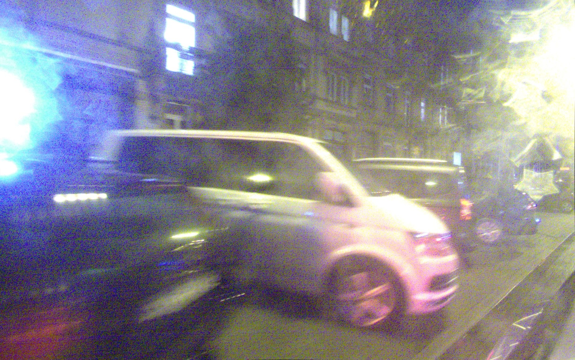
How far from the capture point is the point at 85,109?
9535 millimetres

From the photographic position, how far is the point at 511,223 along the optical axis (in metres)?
6.50

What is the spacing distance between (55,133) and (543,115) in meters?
35.0

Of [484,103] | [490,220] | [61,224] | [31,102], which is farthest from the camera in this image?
[484,103]

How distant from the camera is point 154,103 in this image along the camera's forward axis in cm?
1062

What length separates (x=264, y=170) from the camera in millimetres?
3549

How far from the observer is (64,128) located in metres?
8.93

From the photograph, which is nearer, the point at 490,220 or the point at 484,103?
the point at 490,220

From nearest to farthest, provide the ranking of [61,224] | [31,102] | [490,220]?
[61,224] → [490,220] → [31,102]

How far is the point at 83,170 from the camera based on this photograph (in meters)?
1.44

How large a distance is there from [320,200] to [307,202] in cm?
14

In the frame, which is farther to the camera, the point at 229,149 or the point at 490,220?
the point at 490,220

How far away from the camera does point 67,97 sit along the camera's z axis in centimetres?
905

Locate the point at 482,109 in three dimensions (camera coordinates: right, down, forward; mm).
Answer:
(21597, -6979, 32217)

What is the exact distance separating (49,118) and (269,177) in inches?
338

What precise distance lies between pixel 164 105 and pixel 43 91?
346 cm

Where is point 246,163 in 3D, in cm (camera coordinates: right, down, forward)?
(-42, -14, 339)

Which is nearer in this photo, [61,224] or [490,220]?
[61,224]

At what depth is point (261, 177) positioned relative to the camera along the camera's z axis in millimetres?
3300

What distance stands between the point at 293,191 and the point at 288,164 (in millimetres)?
316

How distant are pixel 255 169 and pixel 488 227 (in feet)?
19.6

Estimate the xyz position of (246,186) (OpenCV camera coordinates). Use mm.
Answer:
(-413, 105, 3282)

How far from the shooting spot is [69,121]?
9065mm
